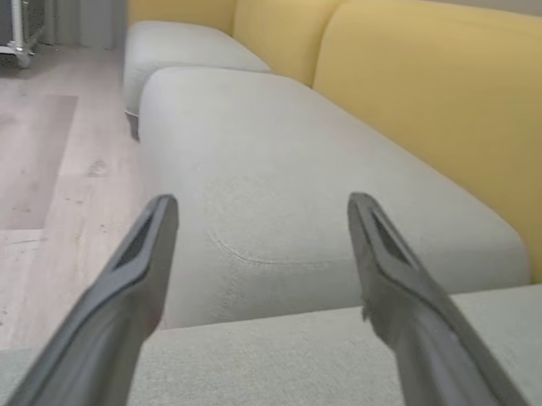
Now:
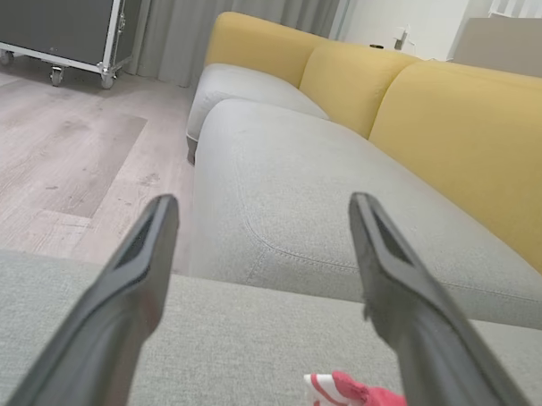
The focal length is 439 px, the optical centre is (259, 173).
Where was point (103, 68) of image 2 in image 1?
[16, 47]
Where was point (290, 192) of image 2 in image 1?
[249, 186]
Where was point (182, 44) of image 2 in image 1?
[98, 2]
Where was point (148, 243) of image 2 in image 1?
on the gripper
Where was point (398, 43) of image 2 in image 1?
out of view
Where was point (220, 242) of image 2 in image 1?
[188, 256]
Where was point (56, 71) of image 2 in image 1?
out of view
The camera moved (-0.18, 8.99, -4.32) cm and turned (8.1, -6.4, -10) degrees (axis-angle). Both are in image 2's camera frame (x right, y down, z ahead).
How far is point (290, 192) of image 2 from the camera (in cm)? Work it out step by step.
In image 1: (249, 186)
Lens distortion: small
Corrected for the turn = (249, 186) rotated by (-8.1, 6.4, 10) degrees = (291, 251)
Shift in y = 251 - 192 = 59 px
Pixels from centre = 251 - 173 = 78 px
Depth = (focal length × move down - pixels from centre × move ahead) / shift = (439 × 8.99 - 78 × (-4.32)) / 59 = (3946.61 - (-336.96)) / 59 = 4283.57 / 59 = 72.6 cm
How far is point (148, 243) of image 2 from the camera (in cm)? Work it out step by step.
In image 1: it moves with the camera, so can't triangulate
Depth by eye ≈ 8.9 cm
